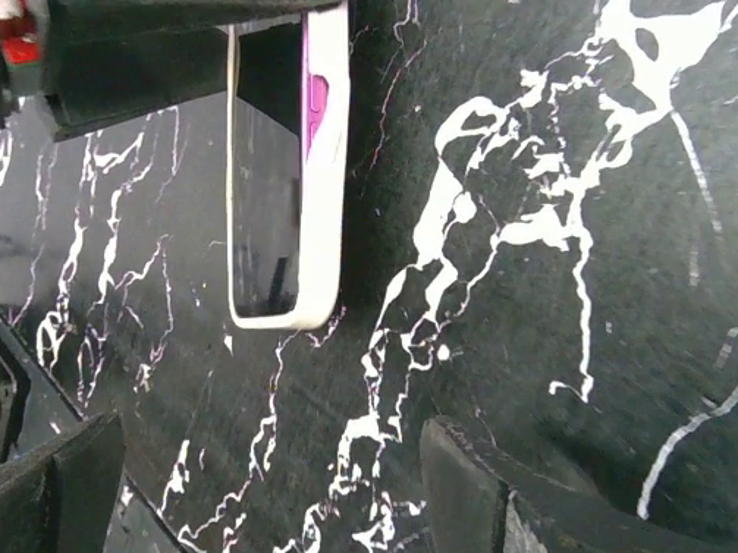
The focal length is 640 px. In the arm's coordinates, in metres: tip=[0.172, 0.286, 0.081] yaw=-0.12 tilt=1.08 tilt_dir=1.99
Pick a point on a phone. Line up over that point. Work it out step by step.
Phone: at (289, 55)
Spot straight below the gripper: (426, 406)
Error right in the picture ≈ -0.024 m
Error up in the picture ≈ 0.106 m
Picture right, in the arm's axes = (cos(yaw), sin(yaw)) = (cos(-0.12), sin(-0.12)) = (0.993, -0.120)
Picture up, in the arm's axes = (-sin(yaw), cos(yaw)) = (0.120, 0.993)
Move = error right · picture right + error up · picture up = -0.024 · (0.993, -0.120) + 0.106 · (0.120, 0.993) = (-0.011, 0.108) m
Target = tip + move = (0.172, 0.286) + (-0.011, 0.108) = (0.161, 0.394) m
Distance to move = √((-0.011)² + 0.108²) = 0.109 m
Lined up before moving (within 0.02 m)? 0.109 ≥ 0.02, so no
